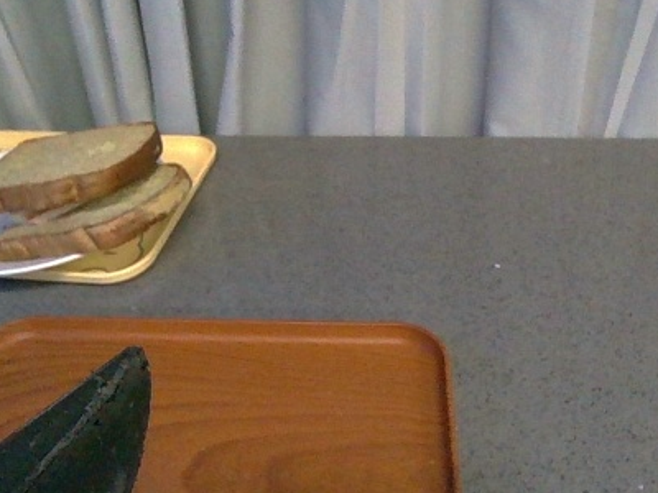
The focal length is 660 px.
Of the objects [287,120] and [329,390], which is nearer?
[329,390]

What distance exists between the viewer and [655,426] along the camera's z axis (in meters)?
0.371

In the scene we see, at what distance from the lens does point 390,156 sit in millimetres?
644

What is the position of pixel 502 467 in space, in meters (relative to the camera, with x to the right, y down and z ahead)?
(0.094, 0.120, 0.354)

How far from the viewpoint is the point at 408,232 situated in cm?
53.9

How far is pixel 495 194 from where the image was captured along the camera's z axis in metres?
0.580

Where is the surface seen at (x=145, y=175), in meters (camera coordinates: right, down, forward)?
(-0.146, -0.058, 0.531)

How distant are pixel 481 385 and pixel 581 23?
352 millimetres

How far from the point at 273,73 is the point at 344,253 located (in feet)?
0.799

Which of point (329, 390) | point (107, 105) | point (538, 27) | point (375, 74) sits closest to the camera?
point (329, 390)

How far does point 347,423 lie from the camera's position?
38.2cm

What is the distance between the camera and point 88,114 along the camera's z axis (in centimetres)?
71.4

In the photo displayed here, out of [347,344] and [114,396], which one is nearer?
[114,396]

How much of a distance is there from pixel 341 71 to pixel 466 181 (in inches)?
6.38

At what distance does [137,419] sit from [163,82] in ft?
2.034

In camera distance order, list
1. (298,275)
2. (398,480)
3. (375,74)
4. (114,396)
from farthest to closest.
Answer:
(375,74), (298,275), (398,480), (114,396)

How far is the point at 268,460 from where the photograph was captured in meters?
0.365

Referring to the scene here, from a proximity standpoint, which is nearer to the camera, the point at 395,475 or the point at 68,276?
the point at 395,475

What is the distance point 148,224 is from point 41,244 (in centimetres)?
7.5

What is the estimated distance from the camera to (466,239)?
526 mm

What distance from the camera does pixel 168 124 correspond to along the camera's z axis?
0.700 m

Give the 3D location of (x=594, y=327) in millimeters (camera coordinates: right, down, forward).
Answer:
(181, 55, 437)
